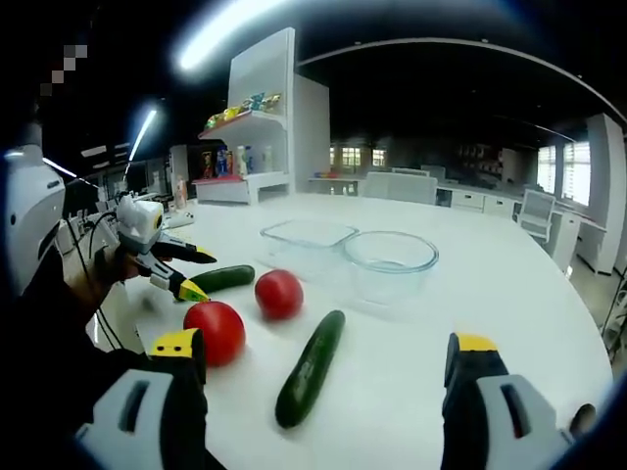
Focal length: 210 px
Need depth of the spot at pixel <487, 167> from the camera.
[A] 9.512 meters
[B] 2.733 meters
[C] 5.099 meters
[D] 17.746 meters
B
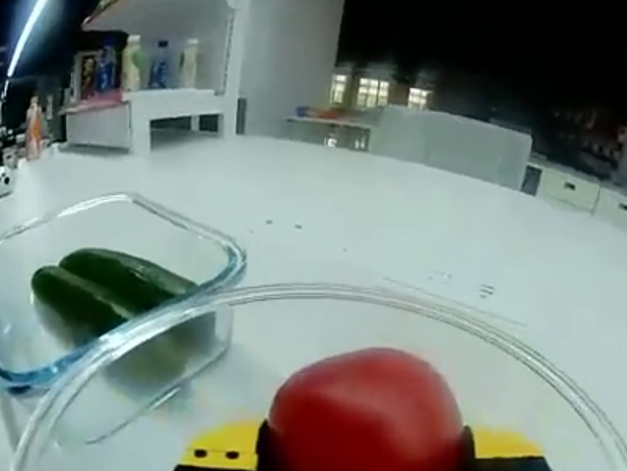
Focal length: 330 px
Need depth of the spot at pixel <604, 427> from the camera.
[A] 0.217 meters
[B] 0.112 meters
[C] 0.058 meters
B
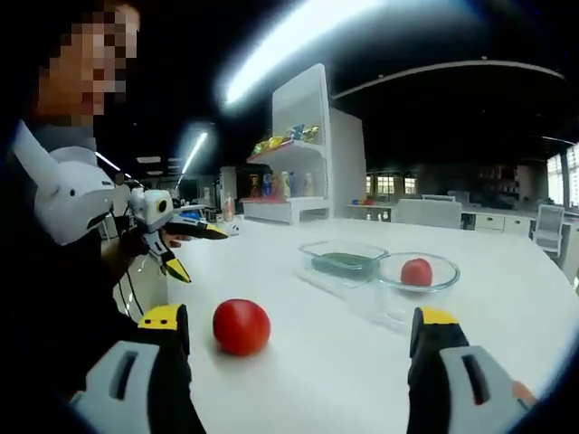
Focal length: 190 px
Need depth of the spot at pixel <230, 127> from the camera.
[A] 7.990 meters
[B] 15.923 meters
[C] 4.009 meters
C
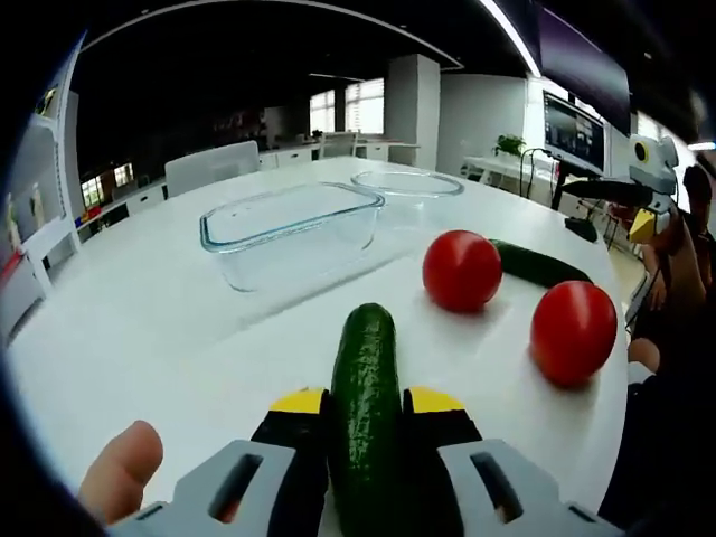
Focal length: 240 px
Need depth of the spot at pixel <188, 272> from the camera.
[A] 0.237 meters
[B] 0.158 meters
A
